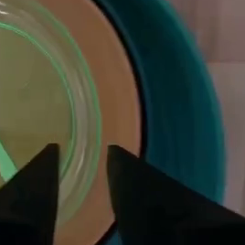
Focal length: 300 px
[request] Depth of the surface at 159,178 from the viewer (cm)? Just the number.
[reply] 8.1
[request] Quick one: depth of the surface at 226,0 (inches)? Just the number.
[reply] 6.6
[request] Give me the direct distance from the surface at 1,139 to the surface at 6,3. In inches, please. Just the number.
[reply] 3.0
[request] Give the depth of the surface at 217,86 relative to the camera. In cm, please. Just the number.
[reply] 17.4
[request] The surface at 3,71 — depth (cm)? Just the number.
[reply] 15.8
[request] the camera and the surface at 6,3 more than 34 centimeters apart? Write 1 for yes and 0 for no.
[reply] 0
